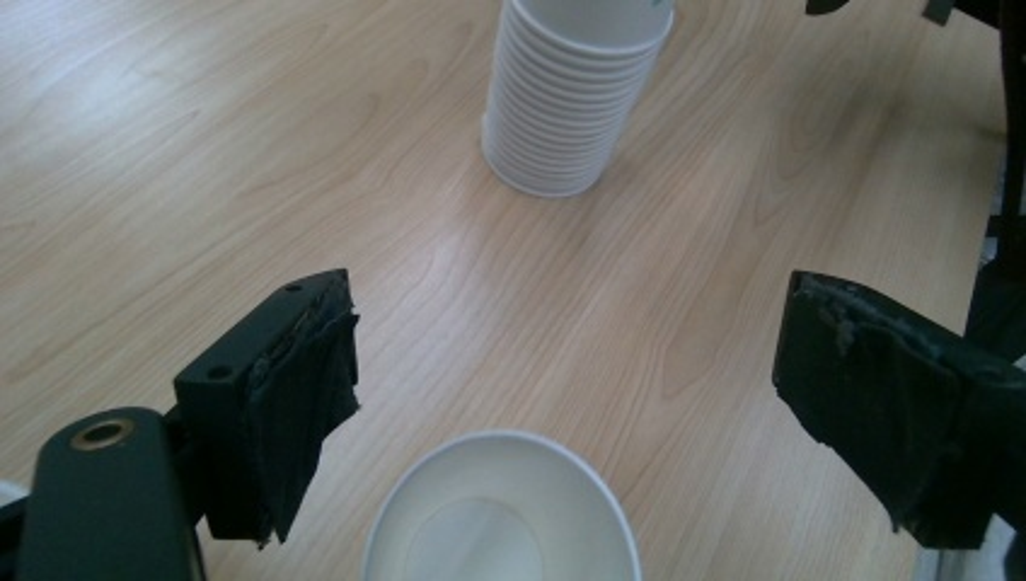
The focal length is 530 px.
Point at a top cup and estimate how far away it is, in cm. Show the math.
Pixel: (611, 30)
Edge pixels: (538, 29), (666, 29)
Apparent span = 666 - 538 = 128 px
Actual span ≈ 5.3 cm
Distance from the camera = focal length × actual span / apparent span = 530 × 5.3 / 128 = 21.9 cm
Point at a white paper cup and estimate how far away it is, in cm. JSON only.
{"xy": [499, 514], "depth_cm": 21.0}
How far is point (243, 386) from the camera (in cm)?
6.4
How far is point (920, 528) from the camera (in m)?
0.07
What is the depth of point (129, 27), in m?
0.30
